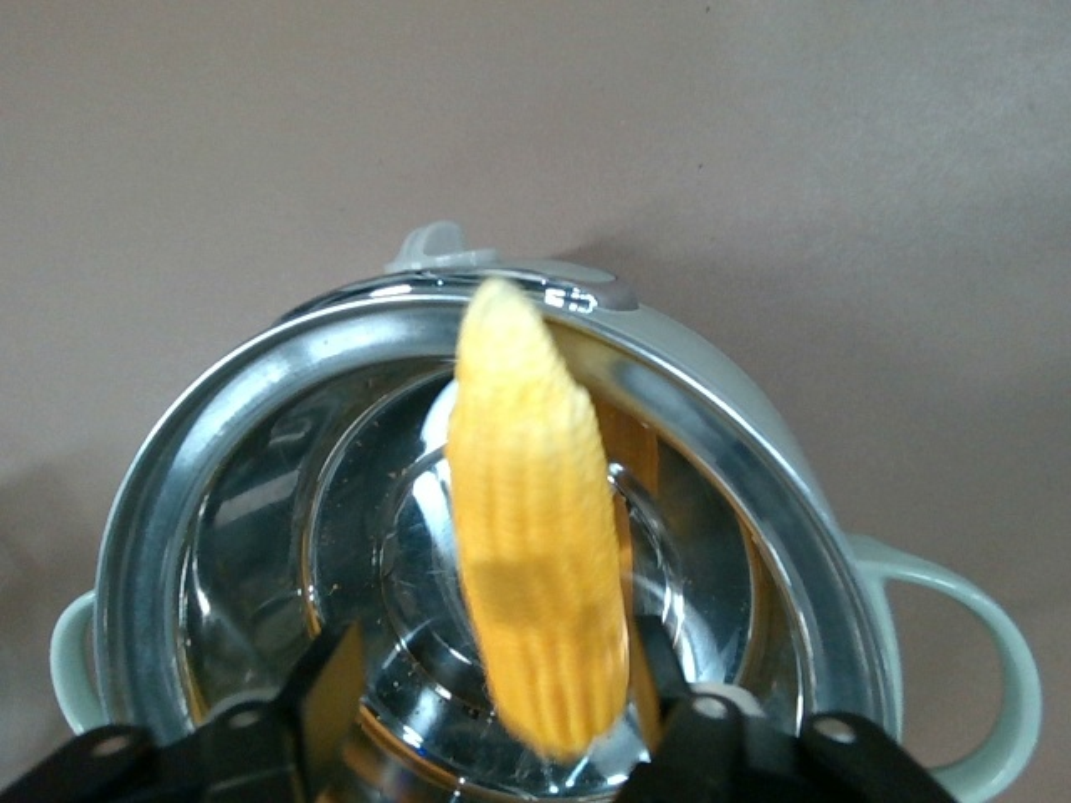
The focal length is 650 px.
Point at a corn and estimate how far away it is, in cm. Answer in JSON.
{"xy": [532, 501], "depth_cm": 15.5}
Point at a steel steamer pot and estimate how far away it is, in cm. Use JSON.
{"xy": [280, 509], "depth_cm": 21.9}
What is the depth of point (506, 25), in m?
0.28
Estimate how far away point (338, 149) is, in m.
0.31
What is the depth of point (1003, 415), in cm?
26.0
